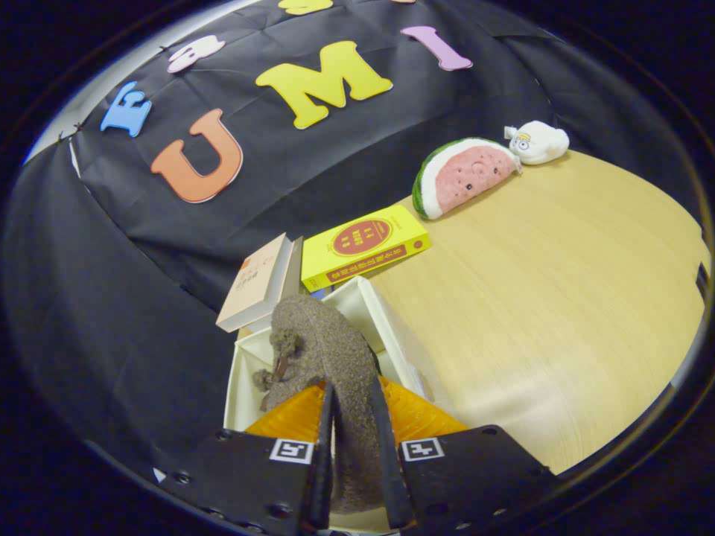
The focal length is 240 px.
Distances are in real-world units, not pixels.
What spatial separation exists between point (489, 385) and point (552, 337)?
0.363 ft

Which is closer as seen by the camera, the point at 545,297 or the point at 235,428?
the point at 235,428

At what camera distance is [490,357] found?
0.822 feet

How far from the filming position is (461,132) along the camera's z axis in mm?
664

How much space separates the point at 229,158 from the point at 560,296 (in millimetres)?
910

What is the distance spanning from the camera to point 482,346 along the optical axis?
268 millimetres

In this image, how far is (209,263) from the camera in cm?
80.0

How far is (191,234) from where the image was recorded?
2.343 ft

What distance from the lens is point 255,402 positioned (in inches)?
8.68

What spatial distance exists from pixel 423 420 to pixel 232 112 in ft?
2.926

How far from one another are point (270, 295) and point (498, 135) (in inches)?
39.47

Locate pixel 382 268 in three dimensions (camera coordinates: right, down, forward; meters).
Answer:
(0.051, 0.001, 0.494)

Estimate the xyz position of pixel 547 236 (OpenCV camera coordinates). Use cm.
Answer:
(35.0, -6.9, 33.6)

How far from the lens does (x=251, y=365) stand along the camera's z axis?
26.3cm

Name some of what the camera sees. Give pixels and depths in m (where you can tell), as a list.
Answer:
- grey-brown fuzzy fabric shoe [322,357]
- open white rectangular storage box [389,321]
- pale wooden table [546,298]: 0.264 m

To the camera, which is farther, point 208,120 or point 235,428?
point 208,120

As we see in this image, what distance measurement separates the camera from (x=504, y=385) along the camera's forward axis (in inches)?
8.29
